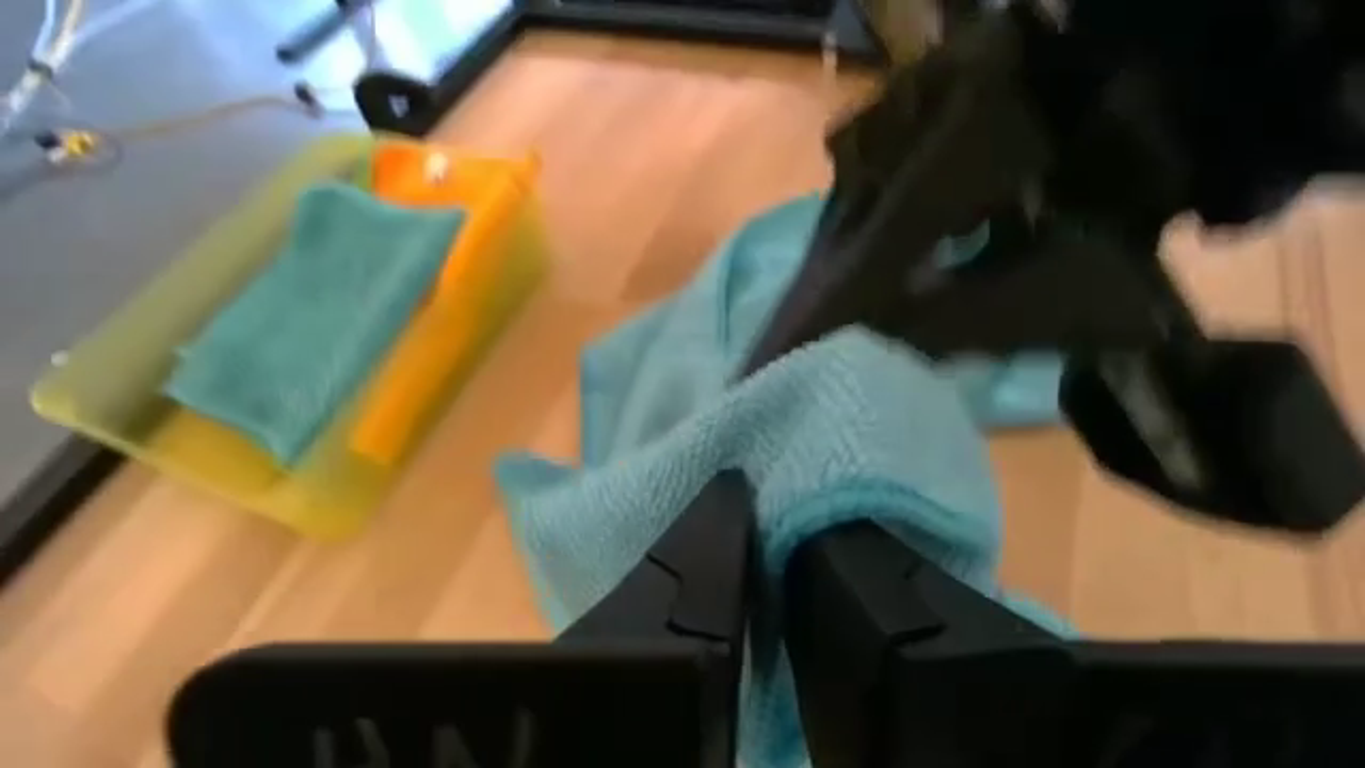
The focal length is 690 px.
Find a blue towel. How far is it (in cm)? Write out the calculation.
Position in the image: (282, 355)
Edge pixels: (227, 424), (393, 207)
Span in pixels = √((393 − 227)² + (424 − 207)²) = 273 px
Actual span ≈ 15.4 cm
Depth = focal length × actual span / span in pixels = 690 × 15.4 / 273 = 38.9 cm
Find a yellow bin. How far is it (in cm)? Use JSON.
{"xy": [97, 393], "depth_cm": 39.0}
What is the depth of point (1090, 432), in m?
0.185
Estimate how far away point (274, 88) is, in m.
2.503
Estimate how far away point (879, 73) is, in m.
0.572
